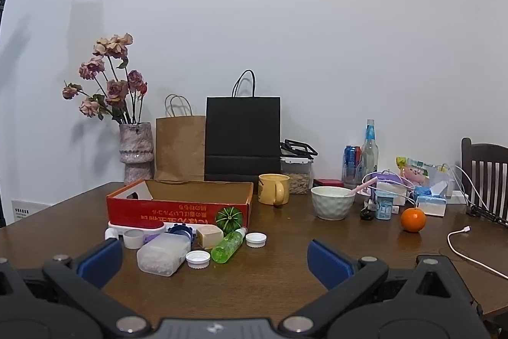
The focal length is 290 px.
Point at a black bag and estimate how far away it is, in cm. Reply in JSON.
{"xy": [242, 138], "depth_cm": 94.7}
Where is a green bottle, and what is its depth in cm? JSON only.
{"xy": [228, 246], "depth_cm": 49.3}
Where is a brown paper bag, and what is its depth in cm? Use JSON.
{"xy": [179, 146], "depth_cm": 104.3}
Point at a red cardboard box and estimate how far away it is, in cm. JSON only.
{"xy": [177, 209], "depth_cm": 61.5}
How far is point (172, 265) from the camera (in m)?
0.428
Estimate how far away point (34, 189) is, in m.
1.309
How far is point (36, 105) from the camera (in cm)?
122.0
